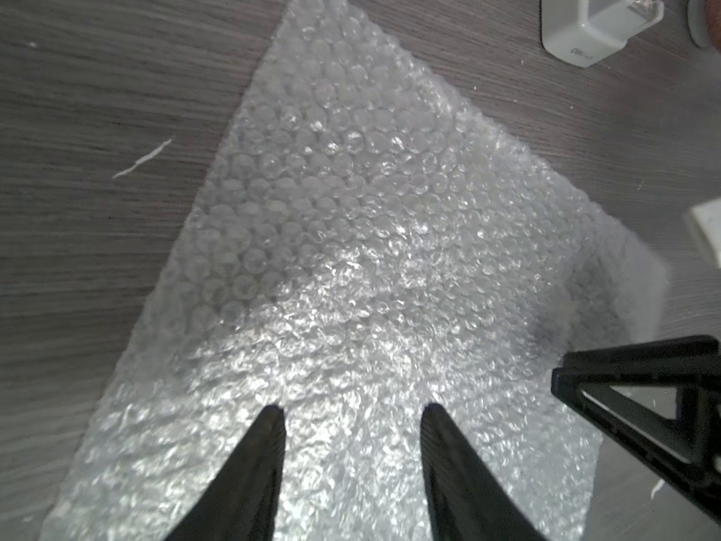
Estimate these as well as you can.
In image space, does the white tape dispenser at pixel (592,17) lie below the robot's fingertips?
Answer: nope
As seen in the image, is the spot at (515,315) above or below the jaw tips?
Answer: above
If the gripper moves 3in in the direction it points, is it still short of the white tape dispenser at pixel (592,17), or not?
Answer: yep
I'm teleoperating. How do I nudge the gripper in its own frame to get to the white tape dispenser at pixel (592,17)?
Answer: right: 139mm, up: 112mm, forward: 153mm
